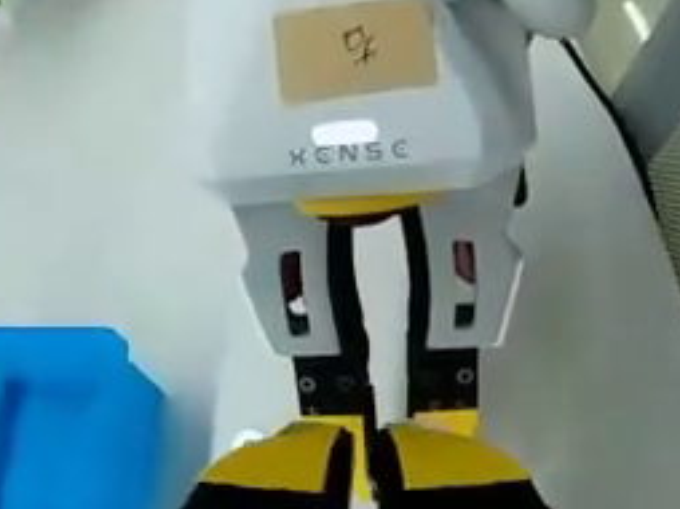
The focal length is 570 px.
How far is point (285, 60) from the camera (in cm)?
8.7
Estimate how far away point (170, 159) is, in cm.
36.0
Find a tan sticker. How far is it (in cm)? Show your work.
Pixel: (376, 46)
Opposite edges: (275, 59), (432, 39)
Apparent size = sqrt((432 - 275)^2 + (59 - 39)^2) = 158 px
Real size ≈ 2.5 cm
Depth = focal length * real size / apparent size = 570 * 2.5 / 158 = 9.0 cm
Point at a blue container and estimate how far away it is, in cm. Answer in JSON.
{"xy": [30, 483], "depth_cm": 21.8}
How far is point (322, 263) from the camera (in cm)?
16.2
